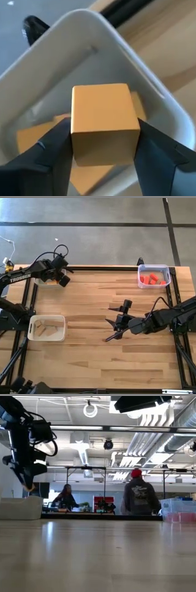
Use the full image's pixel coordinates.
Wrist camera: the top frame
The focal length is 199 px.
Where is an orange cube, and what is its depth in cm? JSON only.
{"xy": [105, 122], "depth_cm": 8.8}
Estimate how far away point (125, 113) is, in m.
0.091
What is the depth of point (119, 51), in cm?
20.1
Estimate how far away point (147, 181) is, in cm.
8.0
